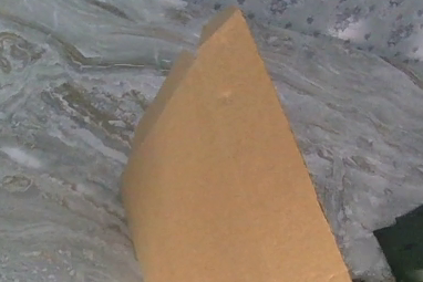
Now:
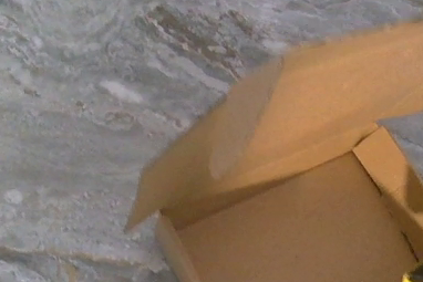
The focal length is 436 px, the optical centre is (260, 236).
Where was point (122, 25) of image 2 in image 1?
[28, 98]
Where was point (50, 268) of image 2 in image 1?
out of view
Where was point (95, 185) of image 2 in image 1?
out of view
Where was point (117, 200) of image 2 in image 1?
[7, 255]
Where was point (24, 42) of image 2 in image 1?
out of view
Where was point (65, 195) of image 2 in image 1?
out of view
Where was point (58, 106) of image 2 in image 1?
out of view
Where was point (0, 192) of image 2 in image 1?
out of view
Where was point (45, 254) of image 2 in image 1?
out of view
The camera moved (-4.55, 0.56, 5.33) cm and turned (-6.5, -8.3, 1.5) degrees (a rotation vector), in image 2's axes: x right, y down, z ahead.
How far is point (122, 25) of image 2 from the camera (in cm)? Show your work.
Same point in image 1: (28, 98)
Lens distortion: small
Corrected for the turn = (28, 98) rotated by (6.5, 8.3, -1.5) degrees = (92, 58)
Shift in y = 58 - 25 = 33 px
Pixels from centre = 58 - 236 = -178 px
Depth = (focal length * move down - pixels from centre * move ahead) / shift = (436 * 0.56 - (-178) * 5.33) / 33 = (244.16 - (-948.74)) / 33 = 1192.9 / 33 = 36.1 cm
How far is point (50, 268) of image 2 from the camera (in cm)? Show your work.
Same point in image 1: out of view, so can't triangulate
Depth by eye ≈ 27.9 cm
